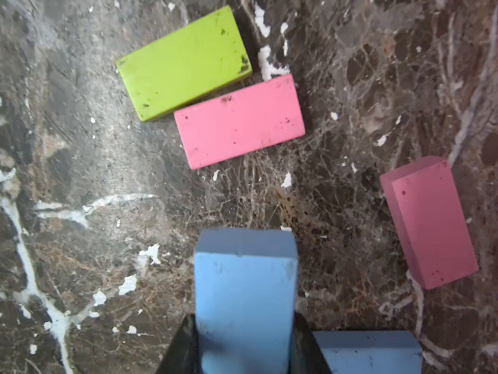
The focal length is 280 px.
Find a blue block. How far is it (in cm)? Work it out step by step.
Position in the image: (244, 260)
Endpoints: (196, 318), (292, 318)
Apparent size = 292 - 196 = 96 px
True size ≈ 2.8 cm
Distance from the camera = focal length · true size / apparent size = 280 · 2.8 / 96 = 8.2 cm
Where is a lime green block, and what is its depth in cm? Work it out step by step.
Position in the image: (197, 60)
Endpoints: (127, 92), (241, 39)
Apparent size = √((241 - 127)² + (92 - 39)²) = 126 px
True size ≈ 5.9 cm
Distance from the camera = focal length · true size / apparent size = 280 · 5.9 / 126 = 13.1 cm
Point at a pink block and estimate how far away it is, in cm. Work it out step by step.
Position in the image: (252, 118)
Endpoints: (182, 141), (298, 103)
Apparent size = √((298 - 182)² + (141 - 103)²) = 122 px
True size ≈ 5.9 cm
Distance from the camera = focal length · true size / apparent size = 280 · 5.9 / 122 = 13.5 cm
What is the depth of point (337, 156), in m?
0.151
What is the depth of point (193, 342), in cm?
8.1
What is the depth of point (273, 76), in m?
0.145
